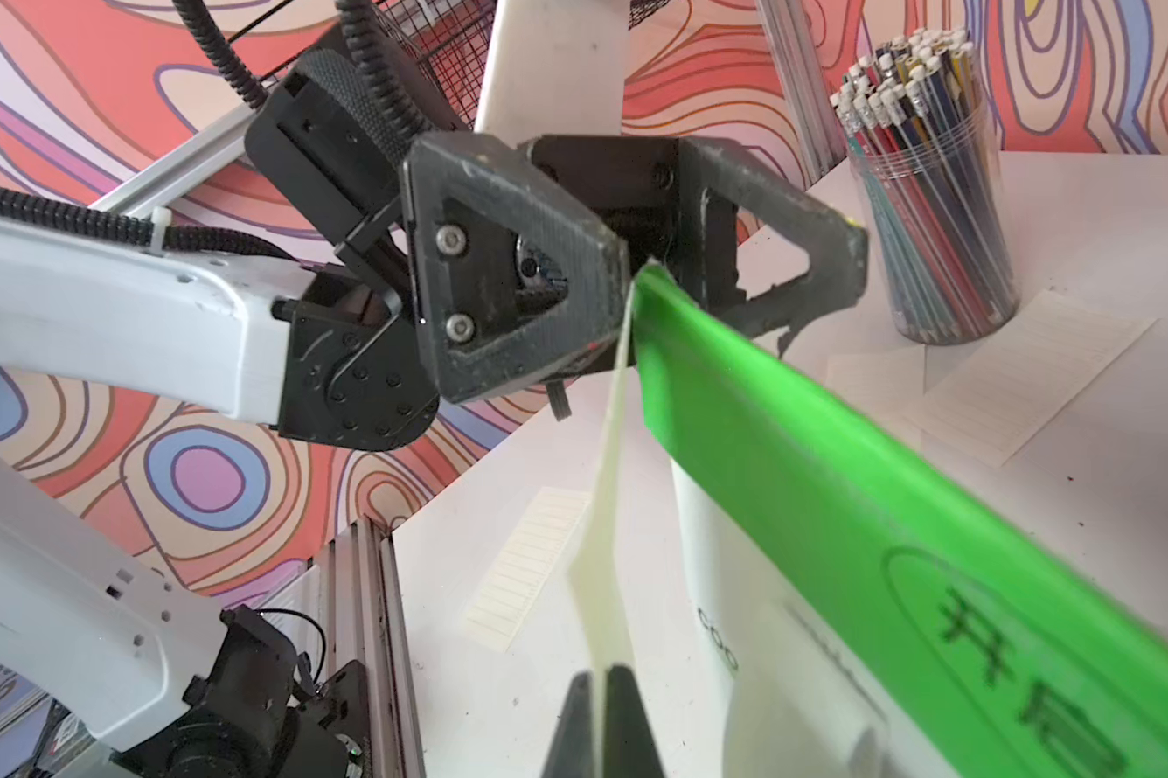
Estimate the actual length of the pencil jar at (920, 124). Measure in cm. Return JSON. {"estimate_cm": 19.1}
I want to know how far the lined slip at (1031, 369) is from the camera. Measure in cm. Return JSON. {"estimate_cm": 38.7}
